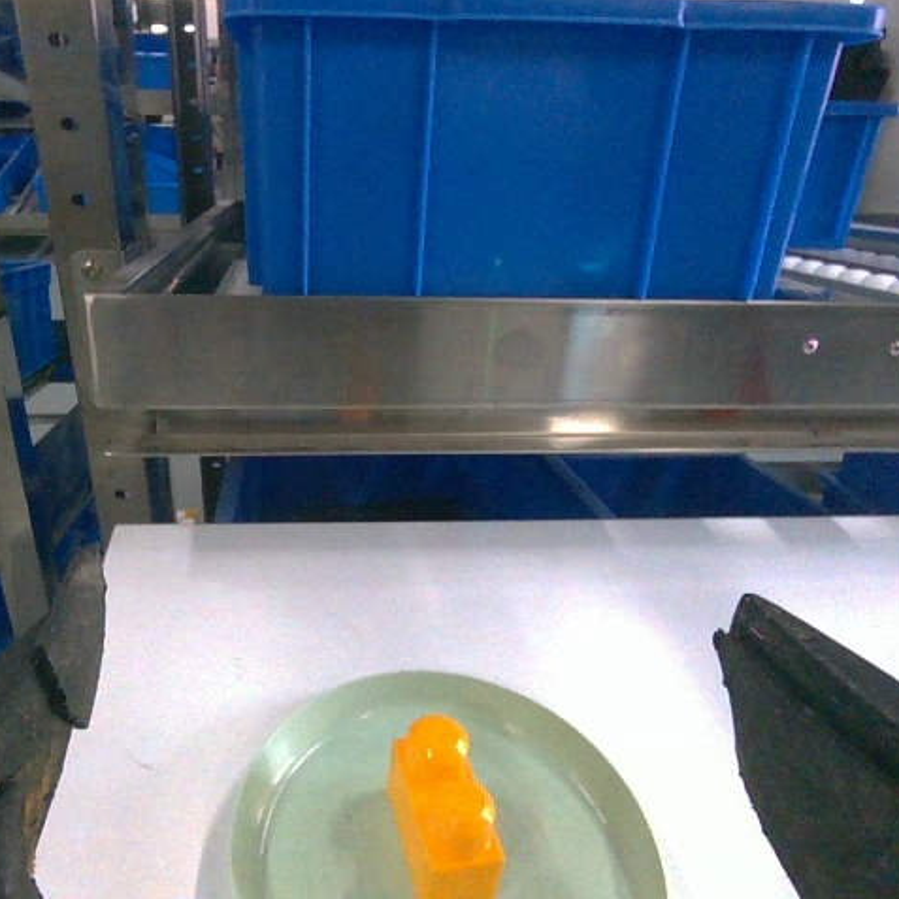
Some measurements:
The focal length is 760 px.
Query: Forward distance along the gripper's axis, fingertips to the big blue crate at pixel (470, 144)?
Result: 14.5 in
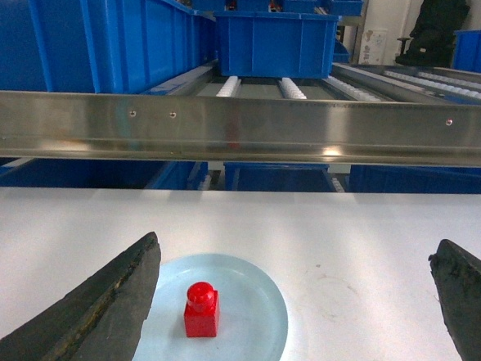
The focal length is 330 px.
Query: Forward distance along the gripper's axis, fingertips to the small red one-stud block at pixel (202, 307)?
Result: 5.1 in
